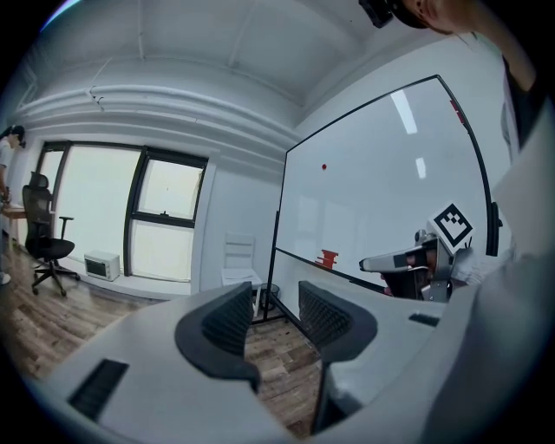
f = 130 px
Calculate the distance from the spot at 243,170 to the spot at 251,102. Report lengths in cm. 101 centimetres
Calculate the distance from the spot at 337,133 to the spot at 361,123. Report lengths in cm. 16 centimetres
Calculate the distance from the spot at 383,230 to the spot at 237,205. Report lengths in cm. 146 centimetres
